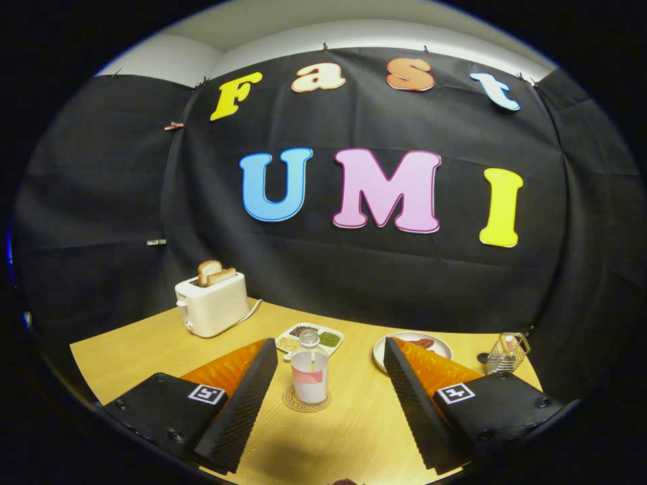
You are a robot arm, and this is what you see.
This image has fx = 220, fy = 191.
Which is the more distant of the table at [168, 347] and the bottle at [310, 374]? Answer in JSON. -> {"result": "table"}
